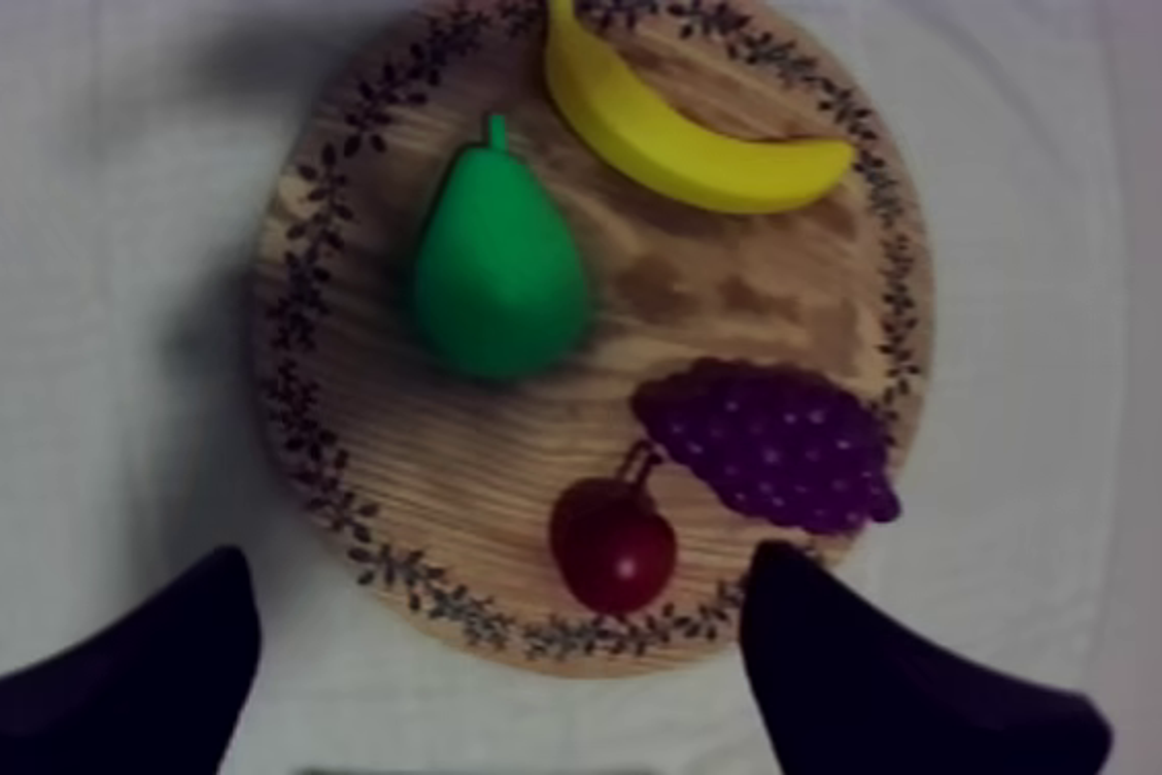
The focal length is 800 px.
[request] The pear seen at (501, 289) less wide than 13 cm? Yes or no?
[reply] Yes
